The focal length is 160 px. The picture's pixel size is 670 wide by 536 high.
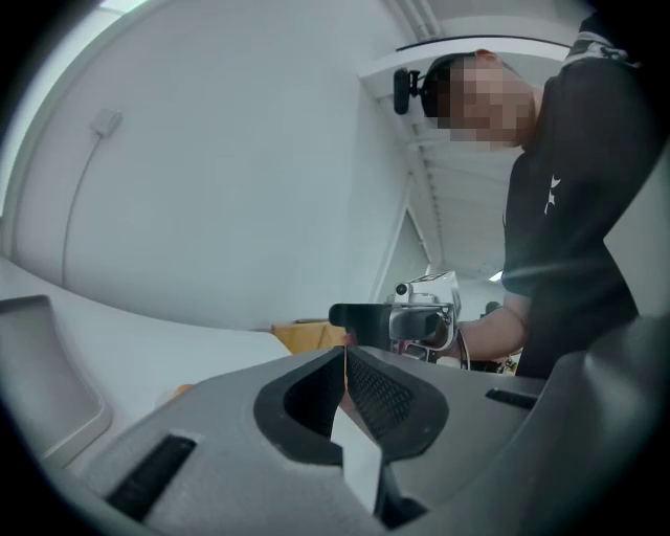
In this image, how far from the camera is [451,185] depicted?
185.6 cm

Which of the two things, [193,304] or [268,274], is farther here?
[268,274]

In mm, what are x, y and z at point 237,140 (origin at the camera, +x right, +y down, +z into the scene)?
(-407, -513, 477)

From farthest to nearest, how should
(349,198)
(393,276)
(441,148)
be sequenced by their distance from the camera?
(393,276), (441,148), (349,198)

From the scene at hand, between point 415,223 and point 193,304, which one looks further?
point 415,223

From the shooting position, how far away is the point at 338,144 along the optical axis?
85.3cm

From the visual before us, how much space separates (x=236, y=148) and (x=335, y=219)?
0.694m

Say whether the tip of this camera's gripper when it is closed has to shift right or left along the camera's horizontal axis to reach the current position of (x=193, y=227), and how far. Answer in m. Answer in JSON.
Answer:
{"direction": "left", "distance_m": 0.552}

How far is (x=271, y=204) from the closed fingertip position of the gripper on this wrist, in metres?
0.743

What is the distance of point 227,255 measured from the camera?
596 mm

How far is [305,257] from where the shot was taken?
36.51 inches

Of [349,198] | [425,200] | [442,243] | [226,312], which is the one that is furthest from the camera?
[442,243]

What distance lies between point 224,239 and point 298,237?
0.385m

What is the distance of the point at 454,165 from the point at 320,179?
1888mm

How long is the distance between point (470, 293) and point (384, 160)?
15.781 ft

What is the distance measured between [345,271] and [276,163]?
2.966 feet

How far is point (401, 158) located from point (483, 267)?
4033mm

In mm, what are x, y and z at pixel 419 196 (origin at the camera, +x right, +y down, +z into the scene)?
(1234, -1061, 2112)

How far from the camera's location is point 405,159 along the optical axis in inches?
61.58

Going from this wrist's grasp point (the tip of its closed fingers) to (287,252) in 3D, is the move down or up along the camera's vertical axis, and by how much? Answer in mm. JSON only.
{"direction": "up", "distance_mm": 128}

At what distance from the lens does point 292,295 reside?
3.049ft

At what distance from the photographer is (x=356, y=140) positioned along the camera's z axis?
94.6cm

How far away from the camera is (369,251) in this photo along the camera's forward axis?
1.467 metres

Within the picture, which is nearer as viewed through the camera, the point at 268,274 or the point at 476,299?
the point at 268,274

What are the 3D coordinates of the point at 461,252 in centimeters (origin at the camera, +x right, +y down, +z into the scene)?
(317.7, -35.4, 344.5)

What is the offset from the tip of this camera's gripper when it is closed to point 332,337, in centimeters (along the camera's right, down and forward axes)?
(-4.6, 50.5, 106.5)

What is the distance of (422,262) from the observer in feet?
13.048
